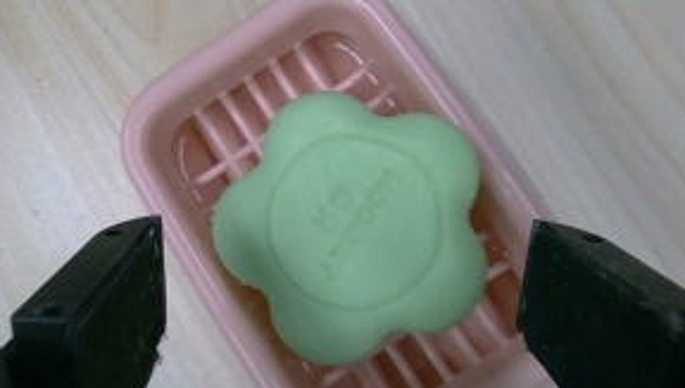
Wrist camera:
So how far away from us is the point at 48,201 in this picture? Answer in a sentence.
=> The point at 48,201 has a depth from the camera of 169 millimeters.
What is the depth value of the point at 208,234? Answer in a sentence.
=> The photo places the point at 208,234 at a depth of 138 millimeters.
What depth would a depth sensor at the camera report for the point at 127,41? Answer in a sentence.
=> The z-distance from the camera to the point at 127,41 is 176 millimeters.
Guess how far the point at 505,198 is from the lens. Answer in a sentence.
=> The point at 505,198 has a depth from the camera of 138 millimeters.
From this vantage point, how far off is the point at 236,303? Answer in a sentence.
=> Measured from the camera, the point at 236,303 is 133 millimeters away.
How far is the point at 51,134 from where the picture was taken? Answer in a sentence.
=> The z-distance from the camera to the point at 51,134 is 172 millimeters.
